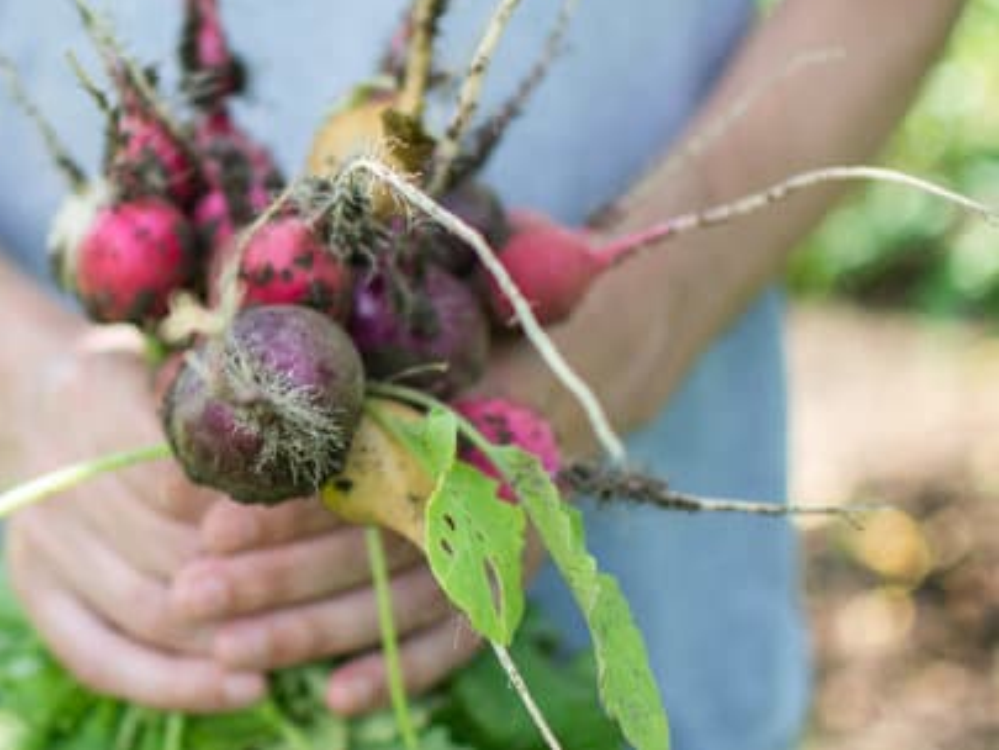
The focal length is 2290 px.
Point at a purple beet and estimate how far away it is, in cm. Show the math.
Position in the image: (267, 405)
Edges: (191, 477), (344, 334)
Span in pixels = √((344 - 191)² + (477 - 334)²) = 209 px
Physical span ≈ 5.0 cm
Depth = focal length × physical span / span in pixels = 2290 × 5.0 / 209 = 54.8 cm
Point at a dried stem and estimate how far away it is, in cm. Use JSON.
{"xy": [573, 6], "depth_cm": 64.1}
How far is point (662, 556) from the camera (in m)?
0.758
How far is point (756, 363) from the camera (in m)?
0.794
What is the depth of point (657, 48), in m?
0.739
